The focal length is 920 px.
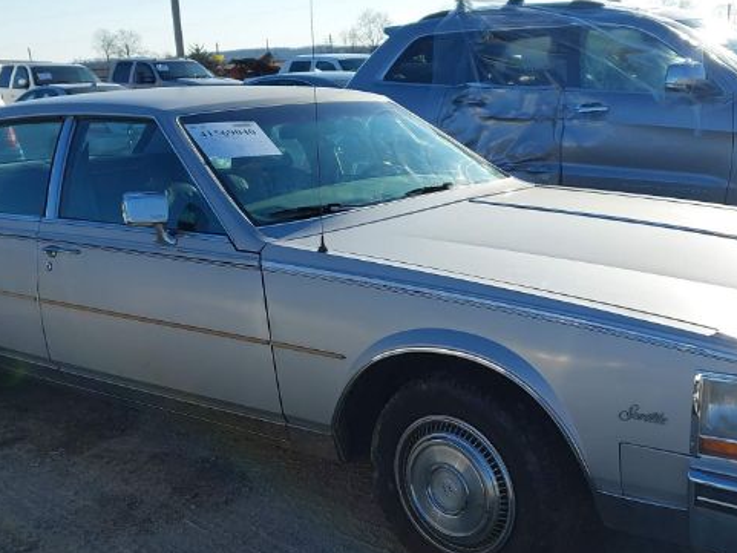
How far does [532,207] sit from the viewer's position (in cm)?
386

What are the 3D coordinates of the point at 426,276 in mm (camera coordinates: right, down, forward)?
(186, 1, 2947)

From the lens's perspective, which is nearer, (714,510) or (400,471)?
(714,510)

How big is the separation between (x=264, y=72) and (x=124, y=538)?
78.5 ft

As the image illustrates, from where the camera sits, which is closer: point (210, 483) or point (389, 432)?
point (389, 432)

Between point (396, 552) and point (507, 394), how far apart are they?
0.86m

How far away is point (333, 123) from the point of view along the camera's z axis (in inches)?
164

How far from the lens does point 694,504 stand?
8.04ft

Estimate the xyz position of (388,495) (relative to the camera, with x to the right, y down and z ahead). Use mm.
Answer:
(68, 751, 3136)

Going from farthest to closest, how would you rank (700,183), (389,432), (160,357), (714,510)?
(700,183) > (160,357) > (389,432) > (714,510)

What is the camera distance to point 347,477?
12.9 feet

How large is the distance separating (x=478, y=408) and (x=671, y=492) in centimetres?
62

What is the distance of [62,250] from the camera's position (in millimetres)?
3975

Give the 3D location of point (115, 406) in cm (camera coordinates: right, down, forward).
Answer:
(-134, 69, 491)

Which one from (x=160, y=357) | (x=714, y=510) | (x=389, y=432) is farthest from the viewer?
(x=160, y=357)

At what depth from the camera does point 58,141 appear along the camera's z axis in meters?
4.18

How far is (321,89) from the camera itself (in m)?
4.48

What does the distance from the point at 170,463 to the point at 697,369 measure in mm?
2554

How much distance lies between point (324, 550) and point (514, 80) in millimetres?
4287

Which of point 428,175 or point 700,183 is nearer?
point 428,175

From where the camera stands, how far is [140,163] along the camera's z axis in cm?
389

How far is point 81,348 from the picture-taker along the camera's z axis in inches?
158

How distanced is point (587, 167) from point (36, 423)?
3.85 m
